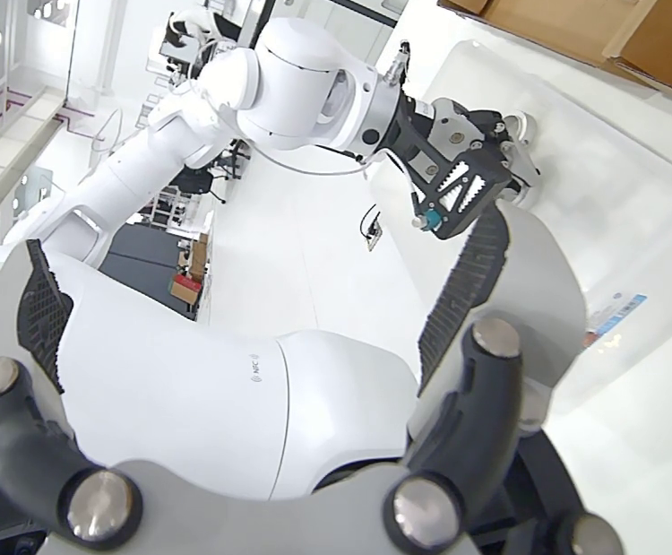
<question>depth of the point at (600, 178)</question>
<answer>About 388 mm</answer>
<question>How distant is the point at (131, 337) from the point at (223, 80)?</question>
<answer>About 283 mm</answer>
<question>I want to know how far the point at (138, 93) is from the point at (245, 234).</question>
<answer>About 3907 mm</answer>
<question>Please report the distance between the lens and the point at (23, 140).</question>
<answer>About 5690 mm</answer>
